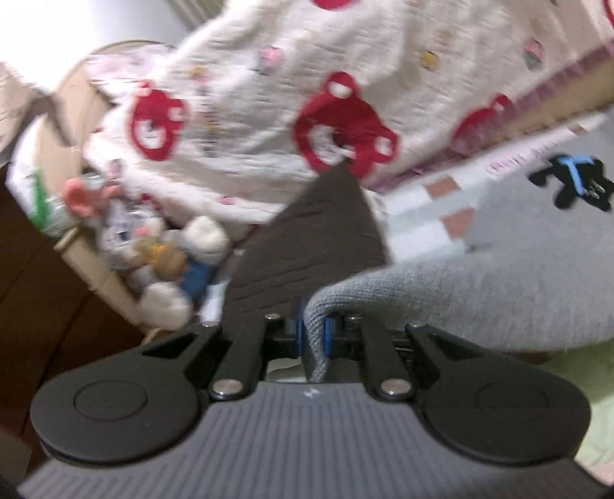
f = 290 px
Input: Along the viewing direction, how far away is pixel [432, 21] (m)? Format: JSON
Output: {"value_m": 0.474}
Input: Looking at this photo, what's the depth of pixel [283, 99] (m)? Format: JSON
Output: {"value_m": 0.670}
Input: distance pixel [453, 106] and pixel [141, 419]
(in m) Format: JSON
Output: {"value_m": 0.751}
Input: More than 0.025 meters between the camera and pixel [141, 419]? Format: JSON
Output: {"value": true}
Input: Along the viewing direction, how far away is pixel [121, 258] (m)? Format: JSON
Output: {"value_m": 0.650}
Input: Guess how far pixel [98, 214] is from the lens. (in m) Format: JSON
Output: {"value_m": 0.681}
Input: distance from camera to pixel [275, 469] (m)? Format: JSON
Output: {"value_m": 0.037}
Input: Depth of pixel [453, 106] from the viewer (m)? Format: JSON
Output: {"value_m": 0.579}
